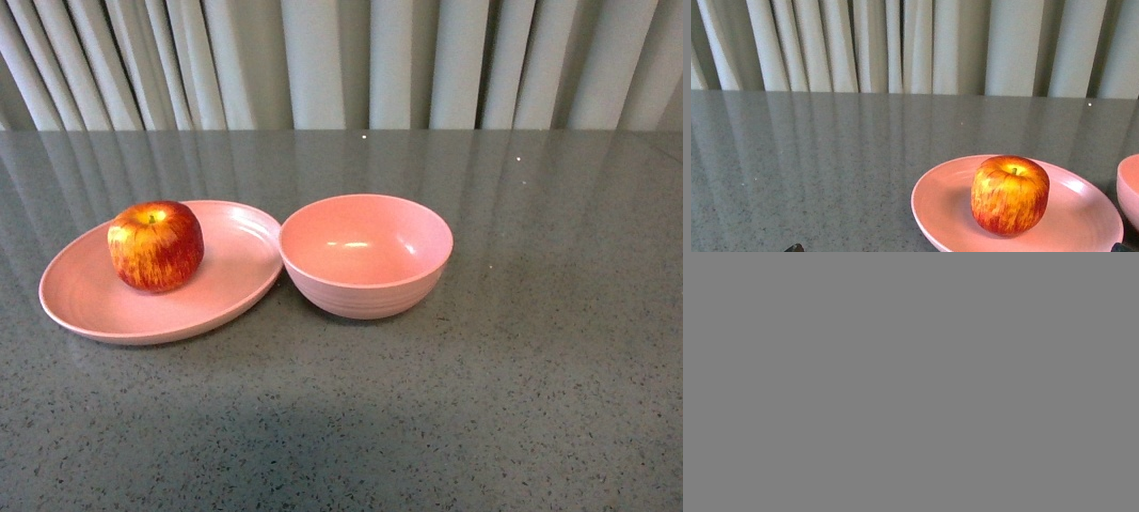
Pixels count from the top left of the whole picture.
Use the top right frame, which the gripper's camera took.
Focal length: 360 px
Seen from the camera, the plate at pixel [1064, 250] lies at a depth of 32.0 centimeters.
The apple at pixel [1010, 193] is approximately 6.5 centimeters in width.
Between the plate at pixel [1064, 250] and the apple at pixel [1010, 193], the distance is 7.7 centimeters.
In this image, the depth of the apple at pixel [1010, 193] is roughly 29.9 centimeters.
